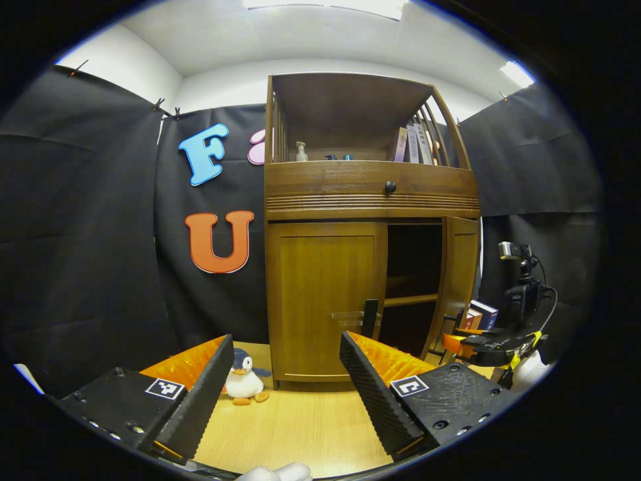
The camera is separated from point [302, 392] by 0.49 m.
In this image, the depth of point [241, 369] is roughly 0.40 m.
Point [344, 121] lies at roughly 0.74 m from the camera.
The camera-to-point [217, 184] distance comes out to 0.80 m.
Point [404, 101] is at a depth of 0.58 m.
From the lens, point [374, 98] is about 0.59 m away.
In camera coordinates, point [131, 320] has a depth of 0.49 m.
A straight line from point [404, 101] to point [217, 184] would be 0.85 m long.
